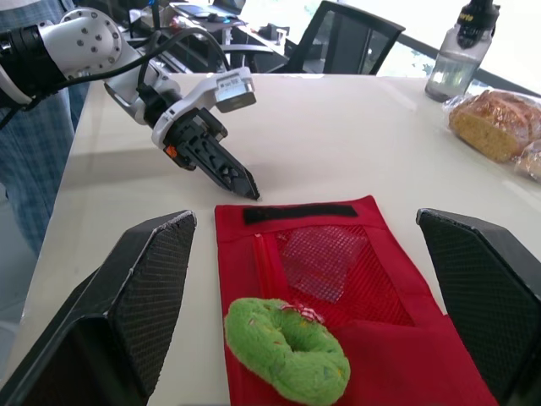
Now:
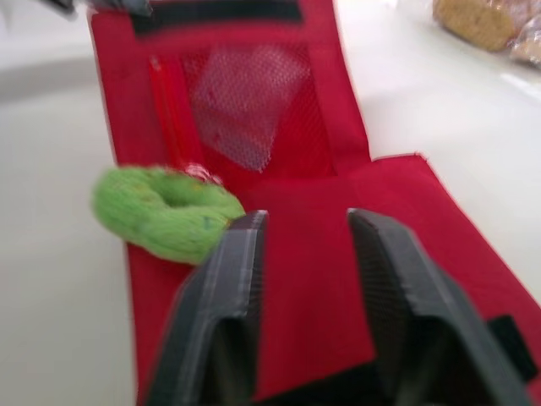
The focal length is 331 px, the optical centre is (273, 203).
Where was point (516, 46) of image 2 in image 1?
[519, 161]
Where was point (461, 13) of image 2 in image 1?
[473, 128]
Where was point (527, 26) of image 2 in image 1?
[528, 148]
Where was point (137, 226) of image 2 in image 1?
moved
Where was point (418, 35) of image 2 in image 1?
[436, 141]
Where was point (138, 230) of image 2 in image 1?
moved
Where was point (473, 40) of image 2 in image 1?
[483, 150]
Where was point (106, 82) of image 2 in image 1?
moved
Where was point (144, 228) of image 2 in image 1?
moved
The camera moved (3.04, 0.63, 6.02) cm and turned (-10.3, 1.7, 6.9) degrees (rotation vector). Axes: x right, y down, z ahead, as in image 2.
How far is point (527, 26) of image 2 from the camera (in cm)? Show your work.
In image 1: (528, 148)
Lens distortion: small
Corrected for the turn = (528, 148) rotated by (10.3, -1.7, -6.9) degrees = (514, 55)
Parallax in y = 55 - 26 = 29 px
Pixels from centre = 55 - 203 = -148 px
Depth = (focal length × move down - pixels from centre × move ahead) / parallax = (331 × 0.63 - (-148) × 6.02) / 29 = (208.53 - (-890.96)) / 29 = 1099.49 / 29 = 37.9 cm
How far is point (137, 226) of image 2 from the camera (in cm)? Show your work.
In image 1: it moved, so can't triangulate
Depth by eye ≈ 15.6 cm
